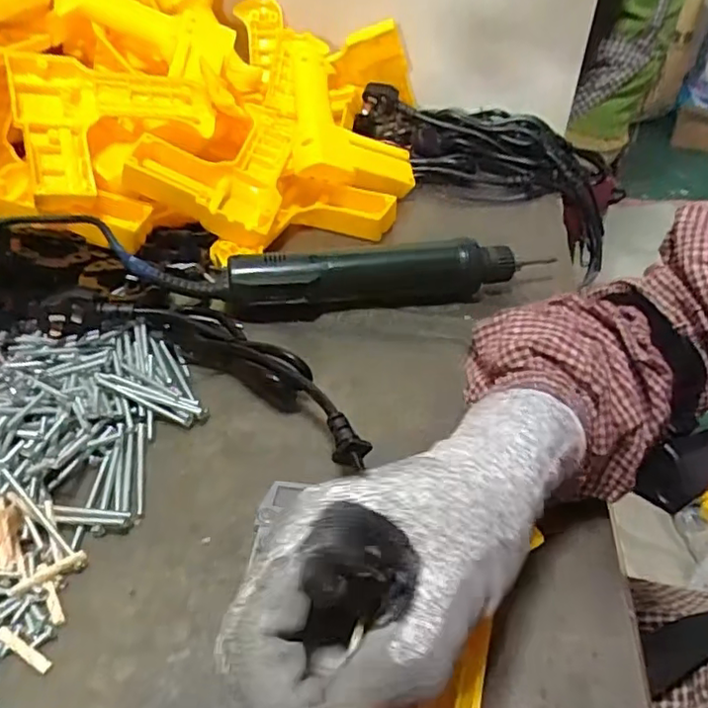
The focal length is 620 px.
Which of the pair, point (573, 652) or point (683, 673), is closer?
point (573, 652)

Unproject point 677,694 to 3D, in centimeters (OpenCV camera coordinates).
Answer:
(21.4, 22.5, 40.7)

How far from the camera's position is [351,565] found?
0.186 meters

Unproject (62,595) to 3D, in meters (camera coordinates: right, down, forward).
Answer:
(-0.133, 0.110, 0.282)

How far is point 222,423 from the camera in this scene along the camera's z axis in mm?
366

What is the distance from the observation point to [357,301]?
1.482 feet

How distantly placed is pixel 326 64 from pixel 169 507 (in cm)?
47.1

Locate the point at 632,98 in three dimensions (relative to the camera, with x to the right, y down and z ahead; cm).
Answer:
(50.4, -46.3, 111.6)

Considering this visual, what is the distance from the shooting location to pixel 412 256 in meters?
0.446

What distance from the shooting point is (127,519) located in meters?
0.308

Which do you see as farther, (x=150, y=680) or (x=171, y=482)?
(x=171, y=482)

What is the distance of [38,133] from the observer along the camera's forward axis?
473 millimetres

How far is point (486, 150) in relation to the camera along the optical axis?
24.76 inches

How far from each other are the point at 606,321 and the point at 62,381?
0.312 m

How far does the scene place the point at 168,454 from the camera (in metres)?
0.349

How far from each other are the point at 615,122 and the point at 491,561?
1148mm

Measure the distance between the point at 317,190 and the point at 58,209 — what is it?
220 millimetres

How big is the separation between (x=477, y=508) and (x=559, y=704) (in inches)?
4.29

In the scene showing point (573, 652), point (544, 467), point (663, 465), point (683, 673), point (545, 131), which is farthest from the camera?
point (545, 131)

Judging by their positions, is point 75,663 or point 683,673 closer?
point 75,663

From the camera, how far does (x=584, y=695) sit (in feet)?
0.827

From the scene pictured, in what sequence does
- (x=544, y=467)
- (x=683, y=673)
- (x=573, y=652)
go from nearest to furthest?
(x=544, y=467) < (x=573, y=652) < (x=683, y=673)

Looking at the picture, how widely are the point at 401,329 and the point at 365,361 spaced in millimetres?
43
